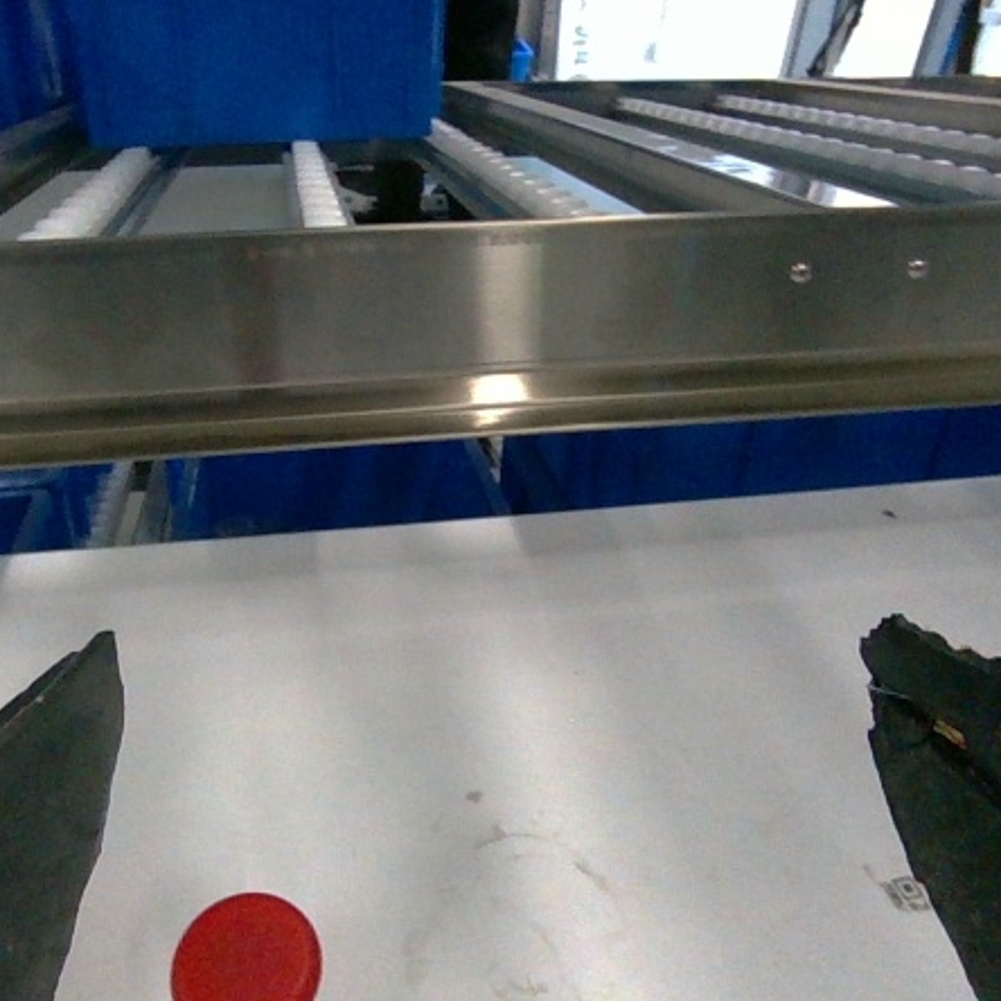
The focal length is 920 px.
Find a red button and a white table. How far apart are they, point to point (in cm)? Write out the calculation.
Red button: pixel (244, 950), depth ≈ 22.9 cm
White table: pixel (569, 661), depth ≈ 40.9 cm
Difference in the image plane ≈ 12.0 cm
Depth difference = 40.9 - 22.9 = 18.0 cm
Total distance = √(difference in the image plane² + depth difference²) = √(12.0² + 18.0²) = 21.6 cm
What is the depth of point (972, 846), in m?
0.083
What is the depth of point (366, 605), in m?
0.438
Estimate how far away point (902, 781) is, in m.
0.094
